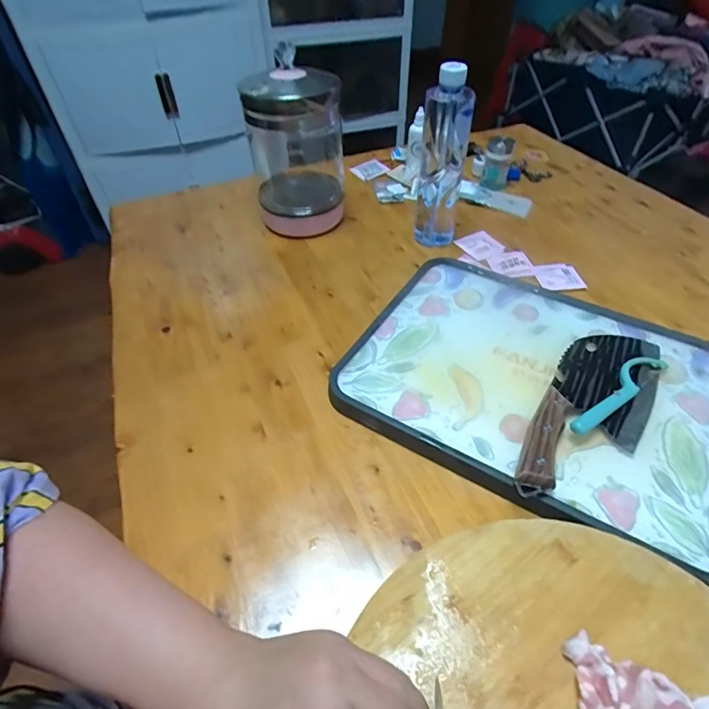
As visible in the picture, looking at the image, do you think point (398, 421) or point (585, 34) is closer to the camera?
point (398, 421)

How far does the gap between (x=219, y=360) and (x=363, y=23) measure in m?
1.696

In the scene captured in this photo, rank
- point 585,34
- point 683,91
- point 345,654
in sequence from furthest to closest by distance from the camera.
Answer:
point 585,34
point 683,91
point 345,654

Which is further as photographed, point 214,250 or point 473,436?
point 214,250

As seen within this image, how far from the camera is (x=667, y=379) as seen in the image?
472mm

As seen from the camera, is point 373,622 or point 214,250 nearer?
point 373,622

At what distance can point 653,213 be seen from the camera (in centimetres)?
74.6

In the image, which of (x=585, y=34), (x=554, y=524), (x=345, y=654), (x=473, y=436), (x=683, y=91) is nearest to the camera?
(x=345, y=654)

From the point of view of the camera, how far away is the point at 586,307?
1.837 feet

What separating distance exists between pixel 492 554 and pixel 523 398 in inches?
6.65

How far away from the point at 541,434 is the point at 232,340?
1.199 ft

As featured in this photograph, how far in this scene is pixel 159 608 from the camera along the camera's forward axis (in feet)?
0.975

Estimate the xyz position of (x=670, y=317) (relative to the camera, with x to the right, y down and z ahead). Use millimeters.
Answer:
(409, -48, 574)

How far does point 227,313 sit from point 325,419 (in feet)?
0.727

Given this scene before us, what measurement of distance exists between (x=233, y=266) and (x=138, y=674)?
516 mm

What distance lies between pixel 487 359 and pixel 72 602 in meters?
0.423

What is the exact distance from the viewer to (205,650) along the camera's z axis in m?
0.276

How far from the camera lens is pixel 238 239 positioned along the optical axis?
0.701 metres

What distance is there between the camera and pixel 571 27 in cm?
204.8

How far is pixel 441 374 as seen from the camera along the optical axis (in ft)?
1.576

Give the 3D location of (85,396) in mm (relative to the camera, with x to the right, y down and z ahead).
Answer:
(-922, 144, 1527)

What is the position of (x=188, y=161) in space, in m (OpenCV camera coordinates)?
(-0.609, -0.710, 1.635)

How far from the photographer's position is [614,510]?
0.376 metres
